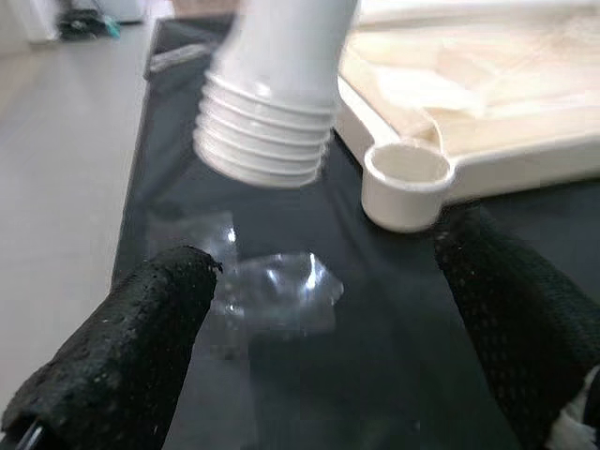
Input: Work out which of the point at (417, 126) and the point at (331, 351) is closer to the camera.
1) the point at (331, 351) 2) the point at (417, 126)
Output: 1) the point at (331, 351)
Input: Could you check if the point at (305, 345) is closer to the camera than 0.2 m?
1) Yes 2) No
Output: 1) Yes
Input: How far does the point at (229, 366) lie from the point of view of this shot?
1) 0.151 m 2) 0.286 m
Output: 1) 0.151 m
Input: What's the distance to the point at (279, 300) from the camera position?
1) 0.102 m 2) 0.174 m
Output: 2) 0.174 m
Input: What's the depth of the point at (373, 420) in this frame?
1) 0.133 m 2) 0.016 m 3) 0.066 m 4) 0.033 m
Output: 1) 0.133 m
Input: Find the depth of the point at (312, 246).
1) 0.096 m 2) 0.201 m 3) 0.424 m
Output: 2) 0.201 m
